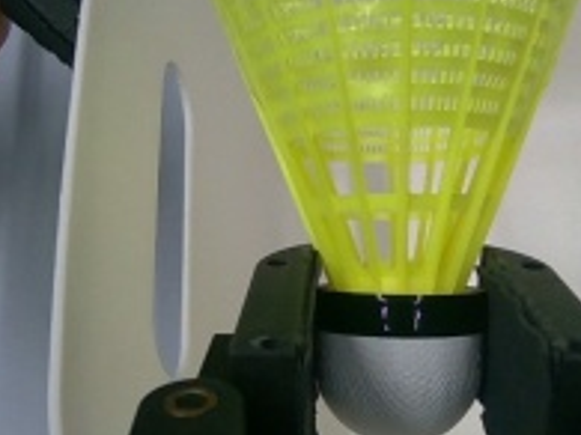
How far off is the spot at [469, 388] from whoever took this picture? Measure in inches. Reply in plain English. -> Roughly 3.5 inches from the viewpoint.
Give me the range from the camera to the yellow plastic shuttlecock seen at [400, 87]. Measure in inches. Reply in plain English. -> Around 3.1 inches.
